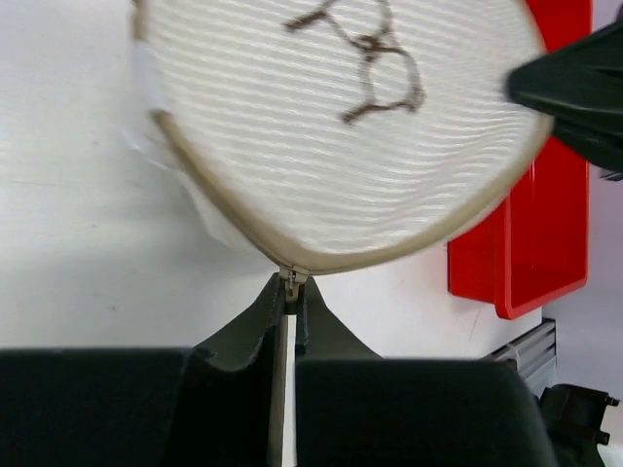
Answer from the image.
In the actual world, the spot at pixel column 441, row 184 is how far from the spot at pixel column 398, row 262? Use mm. Format: JSON
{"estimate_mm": 278}
In the actual world, the spot at pixel column 323, row 15 is how far from the spot at pixel column 387, row 208? Use mm. Format: JSON
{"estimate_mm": 73}
In the actual world, the spot at pixel column 394, row 117 is how far from the spot at pixel column 168, row 67? Use mm. Format: JSON
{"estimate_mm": 78}
Estimate the distance from the camera to the spot at pixel column 387, row 208. Use mm. Format: JSON
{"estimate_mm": 128}
Of the spot at pixel column 168, row 67 and the spot at pixel column 398, row 262, which has the smaller depth? Format: JSON
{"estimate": "spot at pixel column 168, row 67"}
